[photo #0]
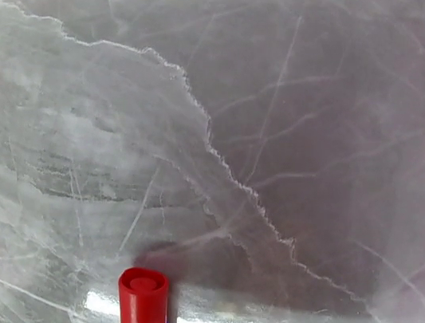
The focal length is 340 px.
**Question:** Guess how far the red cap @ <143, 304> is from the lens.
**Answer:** about 9.6 cm

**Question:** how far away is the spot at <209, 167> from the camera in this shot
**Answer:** about 10.1 cm

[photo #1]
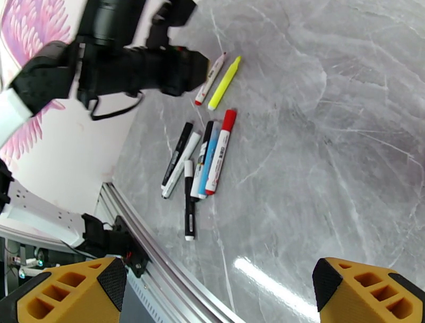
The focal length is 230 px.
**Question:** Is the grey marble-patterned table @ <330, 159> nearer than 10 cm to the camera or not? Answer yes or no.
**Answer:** no

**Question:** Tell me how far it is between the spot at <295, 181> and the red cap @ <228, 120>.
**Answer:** about 15.4 cm

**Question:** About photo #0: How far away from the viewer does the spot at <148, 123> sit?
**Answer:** about 10.3 cm

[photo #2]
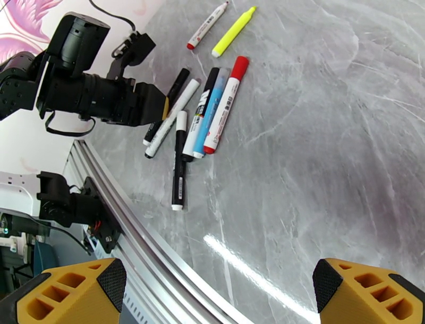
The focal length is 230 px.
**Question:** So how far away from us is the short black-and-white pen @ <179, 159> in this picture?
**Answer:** about 30.7 cm

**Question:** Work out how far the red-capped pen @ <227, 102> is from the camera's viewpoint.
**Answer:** about 28.6 cm

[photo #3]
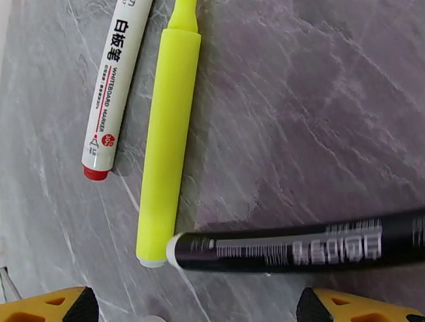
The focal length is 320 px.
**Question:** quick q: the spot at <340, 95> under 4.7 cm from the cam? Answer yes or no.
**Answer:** no

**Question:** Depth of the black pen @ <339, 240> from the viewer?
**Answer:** about 7.6 cm

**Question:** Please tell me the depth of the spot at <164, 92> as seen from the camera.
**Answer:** about 11.1 cm

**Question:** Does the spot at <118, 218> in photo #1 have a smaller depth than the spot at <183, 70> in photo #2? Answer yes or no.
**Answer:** no

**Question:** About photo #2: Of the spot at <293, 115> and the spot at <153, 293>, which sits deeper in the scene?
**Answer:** the spot at <153, 293>

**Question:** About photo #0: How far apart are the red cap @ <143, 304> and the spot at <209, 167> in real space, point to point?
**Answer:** about 4.7 cm

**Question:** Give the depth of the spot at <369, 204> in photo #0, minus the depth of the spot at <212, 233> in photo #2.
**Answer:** -17.5 cm

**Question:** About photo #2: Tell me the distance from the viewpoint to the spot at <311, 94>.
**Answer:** about 24.0 cm

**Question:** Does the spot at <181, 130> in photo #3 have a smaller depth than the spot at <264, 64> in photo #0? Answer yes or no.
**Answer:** no

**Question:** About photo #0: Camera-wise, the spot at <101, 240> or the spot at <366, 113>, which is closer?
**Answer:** the spot at <366, 113>

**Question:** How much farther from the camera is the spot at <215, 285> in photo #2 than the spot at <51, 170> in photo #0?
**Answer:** 13.5 cm

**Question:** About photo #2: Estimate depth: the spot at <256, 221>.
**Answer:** about 24.4 cm

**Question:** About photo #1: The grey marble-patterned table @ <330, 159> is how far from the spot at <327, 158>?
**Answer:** about 0.4 cm

